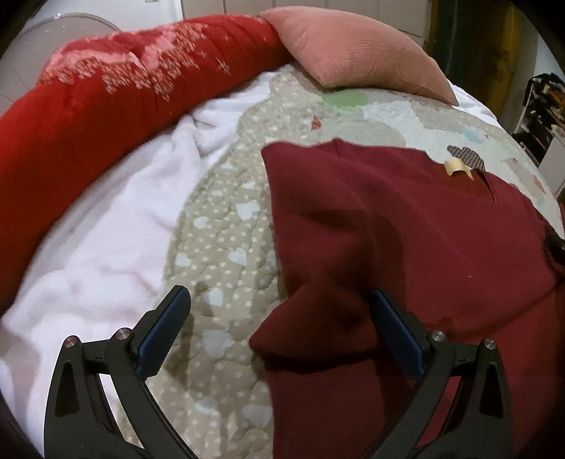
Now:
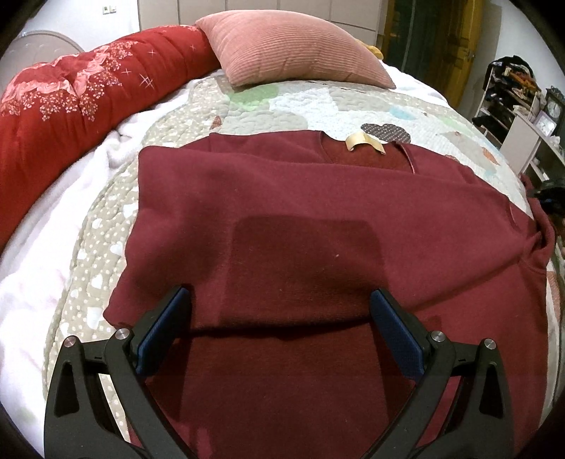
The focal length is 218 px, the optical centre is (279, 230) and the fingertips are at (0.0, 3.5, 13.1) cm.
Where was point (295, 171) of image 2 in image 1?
[425, 193]
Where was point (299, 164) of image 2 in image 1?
[423, 185]
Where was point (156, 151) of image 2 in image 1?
[288, 149]
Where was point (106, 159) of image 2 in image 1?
[193, 145]
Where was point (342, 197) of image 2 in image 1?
[463, 223]
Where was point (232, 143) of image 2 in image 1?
[354, 151]
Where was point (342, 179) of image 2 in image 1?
[460, 205]
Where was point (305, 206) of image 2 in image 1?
[444, 231]
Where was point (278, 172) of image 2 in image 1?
[414, 192]
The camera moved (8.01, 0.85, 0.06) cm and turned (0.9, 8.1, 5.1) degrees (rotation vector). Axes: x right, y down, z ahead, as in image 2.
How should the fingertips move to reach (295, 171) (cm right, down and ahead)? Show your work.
In image 1: (425, 193)
Lens distortion: too large to triangulate
Estimated depth ≈ 15.9 cm
Right of the camera ≈ 1.2 cm
Down from the camera ≈ -4.5 cm
From the fingertips = (right, down, depth) − fingertips = (1.2, -4.5, 15.9) − (0.0, 3.5, 13.1) = (1.2, -8.0, 2.8) cm
Is that point where the fingertips would close? no
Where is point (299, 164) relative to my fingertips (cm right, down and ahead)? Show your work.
In image 1: (423, 185)
Lens distortion: too large to triangulate
Estimated depth ≈ 16.8 cm
Right of the camera ≈ 1.6 cm
Down from the camera ≈ -5.4 cm
From the fingertips = (right, down, depth) − fingertips = (1.6, -5.4, 16.8) − (0.0, 3.5, 13.1) = (1.6, -8.9, 3.7) cm
Is that point where the fingertips would close? no
